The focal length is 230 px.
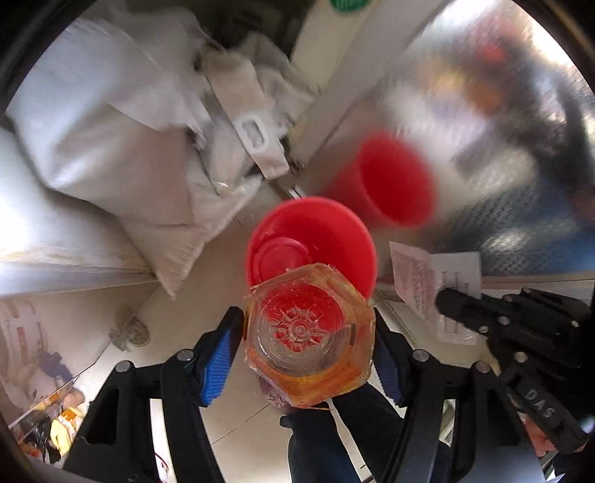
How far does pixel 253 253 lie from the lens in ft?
1.146

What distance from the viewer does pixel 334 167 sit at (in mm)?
357

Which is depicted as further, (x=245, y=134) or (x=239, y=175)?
(x=239, y=175)

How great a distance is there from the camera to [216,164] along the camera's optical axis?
36.3 centimetres

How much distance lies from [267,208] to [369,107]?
41.9 cm

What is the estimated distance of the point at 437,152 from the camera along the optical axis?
0.639 feet

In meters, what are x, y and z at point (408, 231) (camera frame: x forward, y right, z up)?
(0.334, 0.171, 0.029)

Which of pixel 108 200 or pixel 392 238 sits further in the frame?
pixel 392 238

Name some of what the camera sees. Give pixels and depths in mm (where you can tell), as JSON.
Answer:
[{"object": "red bin", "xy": [324, 238], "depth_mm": 486}, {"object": "clear bottle", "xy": [309, 334]}, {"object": "floor", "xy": [193, 308], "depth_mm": 515}, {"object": "card", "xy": [428, 282], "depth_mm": 126}]

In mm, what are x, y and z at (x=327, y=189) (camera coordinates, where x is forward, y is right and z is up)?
(424, 51, 115)

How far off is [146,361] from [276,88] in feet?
2.231

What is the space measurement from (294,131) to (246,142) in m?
0.082

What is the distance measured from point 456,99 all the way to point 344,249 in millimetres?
343

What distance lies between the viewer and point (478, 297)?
0.096 metres

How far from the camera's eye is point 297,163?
1.313 ft

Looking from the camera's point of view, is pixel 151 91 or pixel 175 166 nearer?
pixel 151 91

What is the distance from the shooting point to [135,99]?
12.1 centimetres

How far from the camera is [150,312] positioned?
18.77 inches
